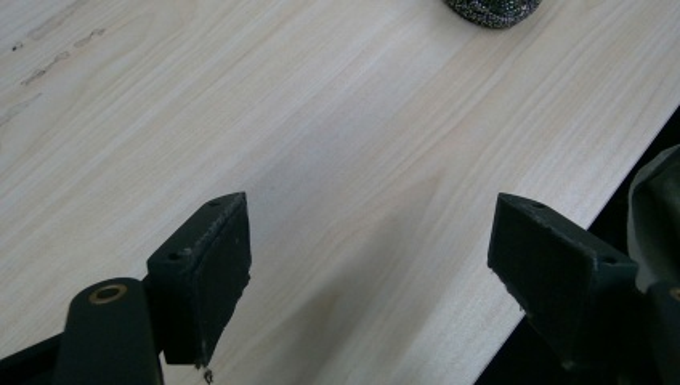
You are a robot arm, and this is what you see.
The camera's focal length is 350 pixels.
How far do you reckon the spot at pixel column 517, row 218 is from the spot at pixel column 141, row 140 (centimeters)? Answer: 18 centimeters
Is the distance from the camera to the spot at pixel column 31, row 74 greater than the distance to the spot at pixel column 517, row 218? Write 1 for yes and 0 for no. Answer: 1
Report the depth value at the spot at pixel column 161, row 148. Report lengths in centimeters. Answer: 18 centimeters
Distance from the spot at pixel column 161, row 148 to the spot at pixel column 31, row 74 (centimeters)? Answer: 9 centimeters
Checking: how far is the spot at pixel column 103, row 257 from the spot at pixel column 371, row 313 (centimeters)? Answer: 13 centimeters
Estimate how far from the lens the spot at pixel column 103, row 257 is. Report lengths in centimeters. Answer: 17 centimeters
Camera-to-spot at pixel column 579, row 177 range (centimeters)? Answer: 17 centimeters
